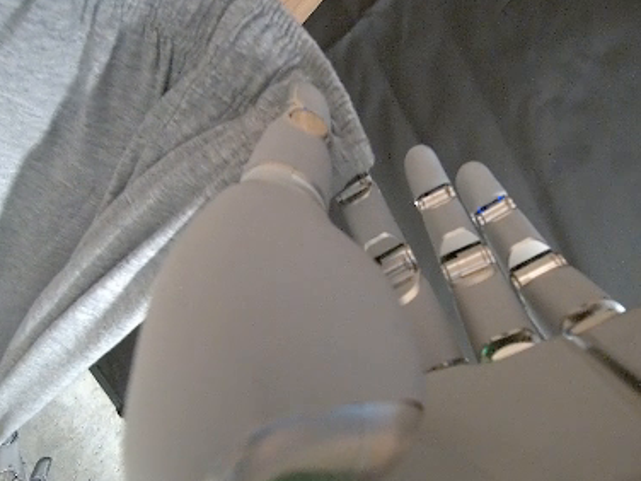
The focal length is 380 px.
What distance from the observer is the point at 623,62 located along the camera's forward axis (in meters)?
0.39

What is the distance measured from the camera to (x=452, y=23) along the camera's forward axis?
0.44 metres

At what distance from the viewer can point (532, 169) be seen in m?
0.43

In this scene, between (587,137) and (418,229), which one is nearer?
(587,137)

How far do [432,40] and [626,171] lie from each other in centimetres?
24.9

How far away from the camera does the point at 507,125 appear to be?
1.434 ft

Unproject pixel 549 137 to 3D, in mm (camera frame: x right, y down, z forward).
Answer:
(254, -103, 421)

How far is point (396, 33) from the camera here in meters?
0.47

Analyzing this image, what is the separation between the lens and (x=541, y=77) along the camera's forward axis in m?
0.42

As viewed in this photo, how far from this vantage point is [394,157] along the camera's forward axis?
49.4 centimetres

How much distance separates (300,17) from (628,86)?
14.52 inches

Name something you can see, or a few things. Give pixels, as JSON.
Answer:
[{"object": "shorts", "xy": [7, 157]}]

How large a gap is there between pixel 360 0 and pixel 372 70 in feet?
0.24

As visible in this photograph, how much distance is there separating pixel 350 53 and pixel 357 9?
0.145 feet

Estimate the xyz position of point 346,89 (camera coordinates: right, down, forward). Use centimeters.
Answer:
(3.5, -17.6, 50.5)

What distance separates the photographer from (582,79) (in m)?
0.40
